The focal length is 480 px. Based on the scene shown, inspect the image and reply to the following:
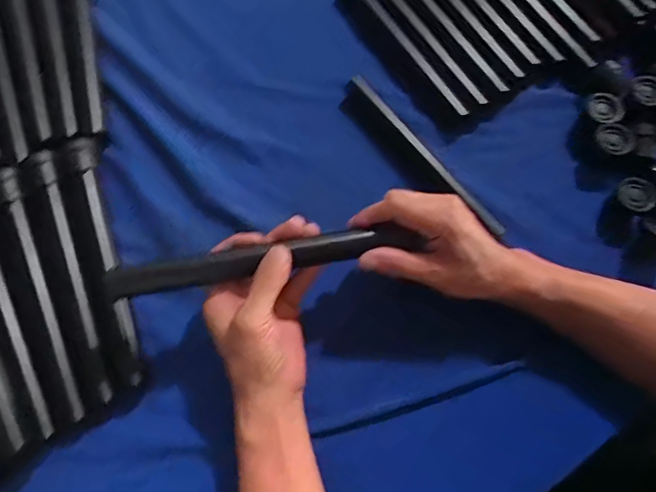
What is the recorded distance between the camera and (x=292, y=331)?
0.40 meters

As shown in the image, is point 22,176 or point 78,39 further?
point 78,39

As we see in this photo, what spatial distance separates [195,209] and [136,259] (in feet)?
0.24

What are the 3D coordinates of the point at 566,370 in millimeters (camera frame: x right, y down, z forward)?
(206, 107, 415)

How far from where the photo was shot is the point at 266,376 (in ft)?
1.17

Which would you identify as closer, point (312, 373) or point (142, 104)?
point (312, 373)

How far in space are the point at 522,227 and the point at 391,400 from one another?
0.707 feet

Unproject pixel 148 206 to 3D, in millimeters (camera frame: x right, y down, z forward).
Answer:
(-174, -39, 468)

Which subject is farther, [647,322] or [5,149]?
[5,149]

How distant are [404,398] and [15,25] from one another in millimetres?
554

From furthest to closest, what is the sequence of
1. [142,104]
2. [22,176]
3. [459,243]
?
[142,104] → [22,176] → [459,243]

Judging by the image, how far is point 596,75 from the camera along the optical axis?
0.50m

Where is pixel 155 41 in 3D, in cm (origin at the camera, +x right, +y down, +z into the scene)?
(-19.8, -23.4, 55.1)

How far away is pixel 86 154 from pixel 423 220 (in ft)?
1.08

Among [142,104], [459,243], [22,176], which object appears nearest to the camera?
[459,243]

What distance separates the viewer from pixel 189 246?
0.46m

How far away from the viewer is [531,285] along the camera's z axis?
0.40m

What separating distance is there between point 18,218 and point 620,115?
593 millimetres

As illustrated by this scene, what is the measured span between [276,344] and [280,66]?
327 mm

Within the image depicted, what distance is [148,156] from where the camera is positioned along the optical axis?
48.7cm

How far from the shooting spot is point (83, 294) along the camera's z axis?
1.412ft

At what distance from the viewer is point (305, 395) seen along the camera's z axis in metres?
0.40

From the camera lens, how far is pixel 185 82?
0.53 metres
